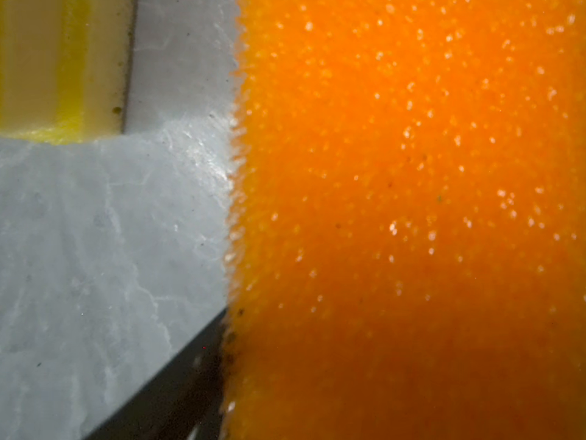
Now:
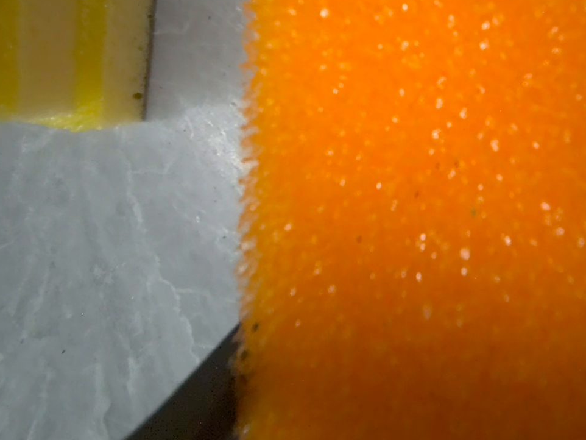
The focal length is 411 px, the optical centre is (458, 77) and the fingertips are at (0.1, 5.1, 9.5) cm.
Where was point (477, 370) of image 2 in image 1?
[443, 340]
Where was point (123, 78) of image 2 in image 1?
[103, 93]
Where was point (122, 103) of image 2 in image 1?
[102, 117]
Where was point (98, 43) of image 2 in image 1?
[79, 60]
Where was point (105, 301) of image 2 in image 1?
[82, 312]
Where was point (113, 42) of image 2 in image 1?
[94, 58]
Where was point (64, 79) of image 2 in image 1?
[47, 94]
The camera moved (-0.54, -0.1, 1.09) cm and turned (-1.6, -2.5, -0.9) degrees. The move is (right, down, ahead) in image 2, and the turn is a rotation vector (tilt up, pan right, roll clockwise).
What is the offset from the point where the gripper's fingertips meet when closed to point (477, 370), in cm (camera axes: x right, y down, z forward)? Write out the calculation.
In image 1: (443, 340)
Lens distortion: small
Without the rotation = (443, 340) rotated by (1.6, 2.5, 0.9) degrees = (457, 324)
Parallax in y = 324 - 370 = -46 px
Pixels from centre = 324 - 77 = 247 px
Depth = (focal length · move down - pixels from centre · move ahead) / parallax = (411 · (-0.1) - 247 · 1.09) / (-46) = (-41.1 - 269.23) / (-46) = -310.33 / (-46) = 6.7 cm
Right of the camera ≈ 0.3 cm
Down from the camera ≈ 4.5 cm
From the fingertips = (right, down, depth) - fingertips = (0.3, 4.5, 6.7) - (0.1, 5.1, 9.5) = (0.2, -0.6, -2.8) cm
If I closed now, would that point be between the fingertips? maybe
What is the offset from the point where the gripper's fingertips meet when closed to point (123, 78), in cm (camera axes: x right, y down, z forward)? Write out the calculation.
In image 1: (103, 93)
Lens distortion: small
Without the rotation = (103, 93) rotated by (1.6, 2.5, 0.9) degrees = (133, 76)
Parallax in x = 133 - 123 = 10 px
Pixels from centre = 133 - 458 = -325 px
Depth = (focal length · move right - pixels from centre · move ahead) / parallax = (411 · (-0.54) - (-325) · 1.09) / 10 = (-221.94 - (-354.25)) / 10 = 132.31 / 10 = 13.2 cm
Right of the camera = (x - centre x) · depth / focal length = (123 - 458) · 13.2 / 411 = -10.8 cm
Down from the camera = (y - centre y) · depth / focal length = (78 - 77) · 13.2 / 411 = 0.0 cm
From the fingertips = (right, down, depth) - fingertips = (-10.8, 0.0, 13.2) - (0.1, 5.1, 9.5) = (-10.9, -5.1, 3.7) cm
If I closed now, would that point be between the fingertips? no
